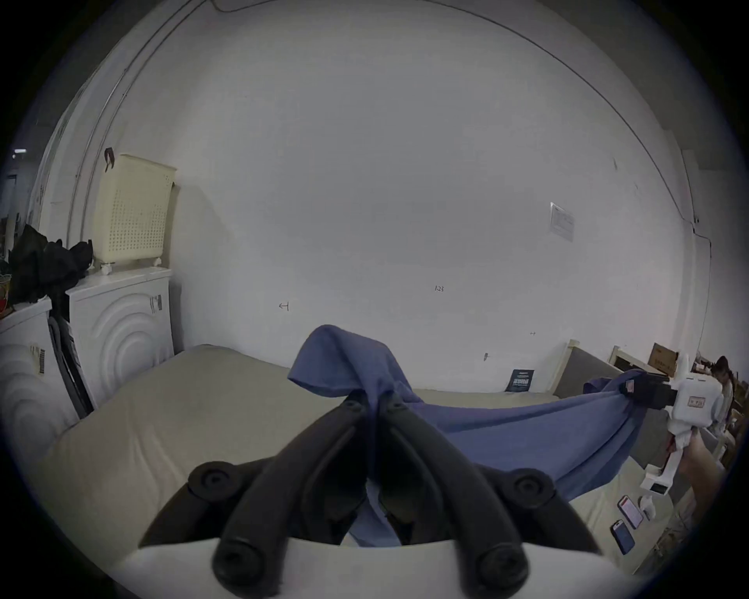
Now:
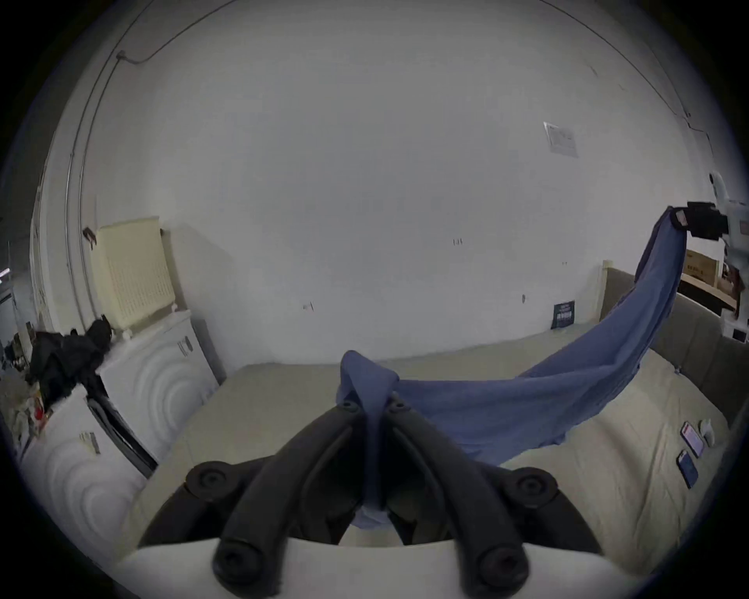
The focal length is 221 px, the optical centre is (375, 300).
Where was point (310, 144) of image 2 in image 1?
[337, 159]
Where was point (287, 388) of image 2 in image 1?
[241, 377]
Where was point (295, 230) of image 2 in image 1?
[296, 232]
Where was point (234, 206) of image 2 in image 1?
[249, 189]
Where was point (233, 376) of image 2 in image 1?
[190, 350]
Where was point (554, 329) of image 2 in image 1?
[507, 392]
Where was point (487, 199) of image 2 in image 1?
[477, 258]
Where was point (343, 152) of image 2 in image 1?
[364, 177]
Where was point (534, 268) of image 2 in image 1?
[502, 332]
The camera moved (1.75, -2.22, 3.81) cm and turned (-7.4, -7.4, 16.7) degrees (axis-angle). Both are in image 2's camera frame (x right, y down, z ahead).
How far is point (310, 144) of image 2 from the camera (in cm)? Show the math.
Match in image 1: (337, 159)
Lens distortion: too large to triangulate
Depth ≈ 69.5 cm
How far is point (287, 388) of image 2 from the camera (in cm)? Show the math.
Match in image 1: (241, 377)
Lens distortion: too large to triangulate
Depth ≈ 78.2 cm
